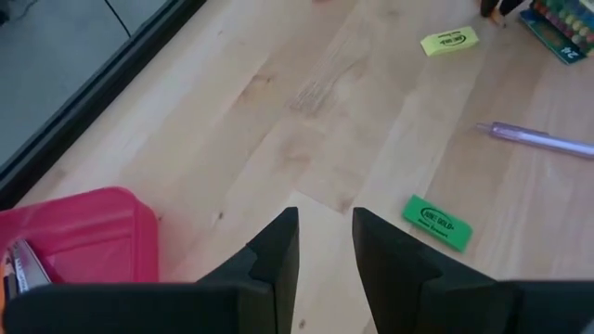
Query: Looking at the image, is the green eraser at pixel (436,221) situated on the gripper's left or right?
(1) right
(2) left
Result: (1) right
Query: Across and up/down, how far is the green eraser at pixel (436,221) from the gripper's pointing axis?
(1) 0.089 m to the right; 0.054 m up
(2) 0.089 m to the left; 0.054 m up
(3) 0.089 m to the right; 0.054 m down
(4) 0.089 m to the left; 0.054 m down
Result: (3) 0.089 m to the right; 0.054 m down
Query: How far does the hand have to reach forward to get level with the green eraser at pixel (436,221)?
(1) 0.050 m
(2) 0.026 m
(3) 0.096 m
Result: (3) 0.096 m
